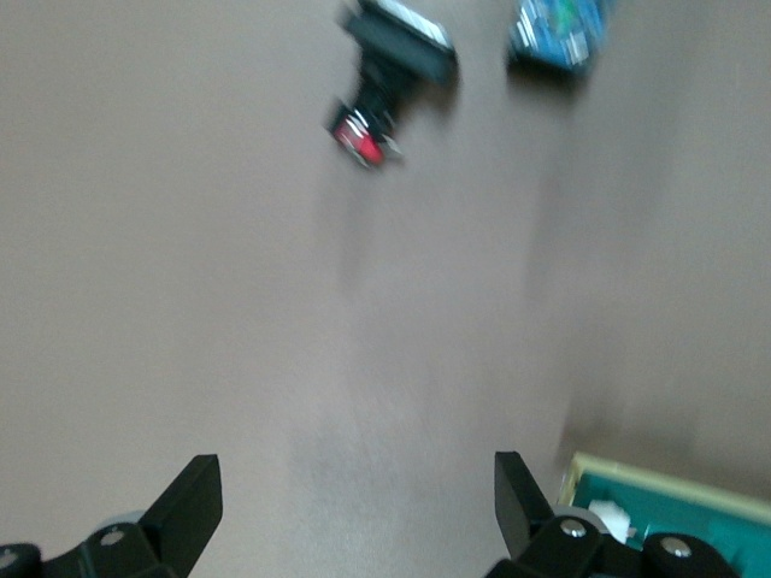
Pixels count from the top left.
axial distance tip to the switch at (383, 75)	5.9 centimeters
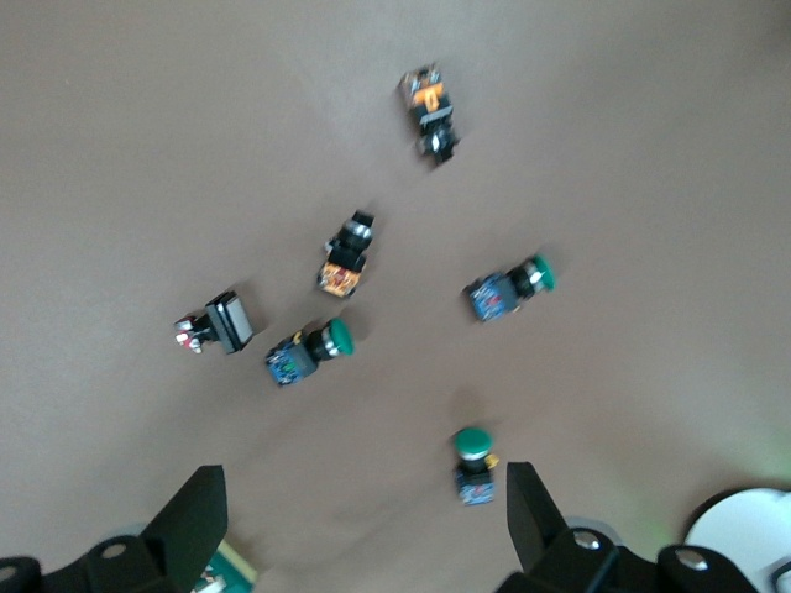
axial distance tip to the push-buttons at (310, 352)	28.2 centimeters
